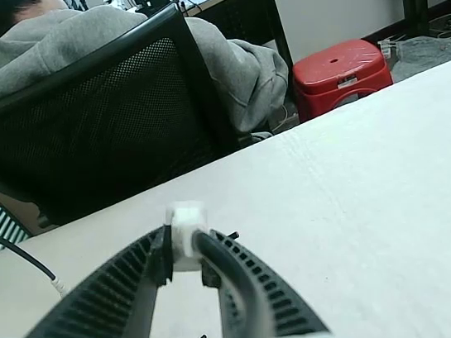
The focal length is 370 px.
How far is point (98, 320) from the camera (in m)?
0.09
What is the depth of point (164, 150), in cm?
61.5
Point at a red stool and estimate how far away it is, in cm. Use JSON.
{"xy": [340, 69], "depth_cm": 89.3}
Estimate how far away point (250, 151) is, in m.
0.47
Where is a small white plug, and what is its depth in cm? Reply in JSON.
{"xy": [184, 234], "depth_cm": 13.1}
